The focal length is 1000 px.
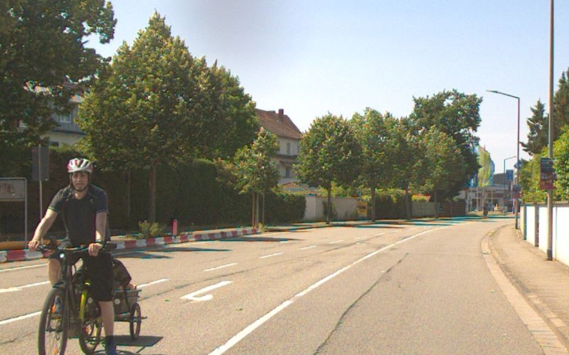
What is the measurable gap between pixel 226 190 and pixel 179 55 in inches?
739

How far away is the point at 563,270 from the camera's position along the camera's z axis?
74.3 ft

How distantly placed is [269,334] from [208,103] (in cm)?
3186

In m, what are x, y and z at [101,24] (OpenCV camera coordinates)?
(-6.13, -4.92, 34.94)

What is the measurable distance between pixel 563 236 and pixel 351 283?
25.8 ft

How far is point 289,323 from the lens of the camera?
12995 millimetres

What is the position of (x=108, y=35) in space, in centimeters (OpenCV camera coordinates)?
(-598, -463, 3532)

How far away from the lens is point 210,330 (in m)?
12.2

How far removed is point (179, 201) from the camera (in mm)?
55324

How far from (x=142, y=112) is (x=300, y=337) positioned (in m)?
32.2

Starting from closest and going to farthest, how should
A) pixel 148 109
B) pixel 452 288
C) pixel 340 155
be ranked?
pixel 452 288
pixel 148 109
pixel 340 155

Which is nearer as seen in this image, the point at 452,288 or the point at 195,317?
the point at 195,317

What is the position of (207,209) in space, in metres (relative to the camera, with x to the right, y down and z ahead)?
(-4.43, 1.79, 58.62)

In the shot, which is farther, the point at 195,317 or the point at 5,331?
the point at 195,317

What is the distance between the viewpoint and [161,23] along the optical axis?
45.1m

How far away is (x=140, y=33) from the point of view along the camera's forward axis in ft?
149

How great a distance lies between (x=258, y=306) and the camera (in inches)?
595

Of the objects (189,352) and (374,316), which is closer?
(189,352)

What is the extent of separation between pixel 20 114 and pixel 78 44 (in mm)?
2898

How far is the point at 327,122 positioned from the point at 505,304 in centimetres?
5278

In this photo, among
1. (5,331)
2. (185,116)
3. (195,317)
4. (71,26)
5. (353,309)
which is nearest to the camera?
(5,331)

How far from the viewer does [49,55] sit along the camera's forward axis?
109 ft

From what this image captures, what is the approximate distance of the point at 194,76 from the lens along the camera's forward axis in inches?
1731
